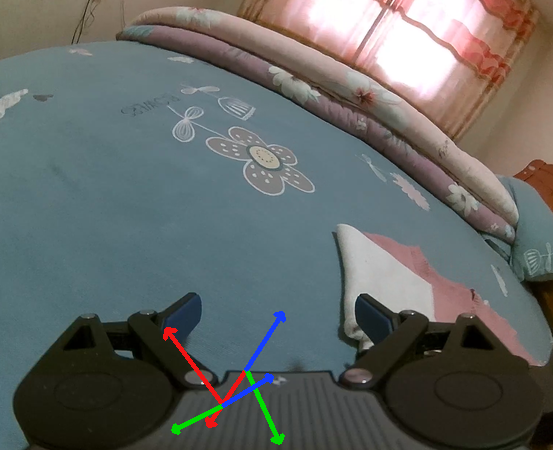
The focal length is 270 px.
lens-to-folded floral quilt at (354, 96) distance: 30.5 inches
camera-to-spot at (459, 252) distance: 21.9 inches
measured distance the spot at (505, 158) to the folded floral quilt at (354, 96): 69.6 inches
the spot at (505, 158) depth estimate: 61.1 inches
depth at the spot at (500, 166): 62.5 inches
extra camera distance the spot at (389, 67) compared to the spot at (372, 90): 41.6 inches
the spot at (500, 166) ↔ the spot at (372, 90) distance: 67.1 inches
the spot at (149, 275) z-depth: 7.3 inches
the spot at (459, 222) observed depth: 30.4 inches
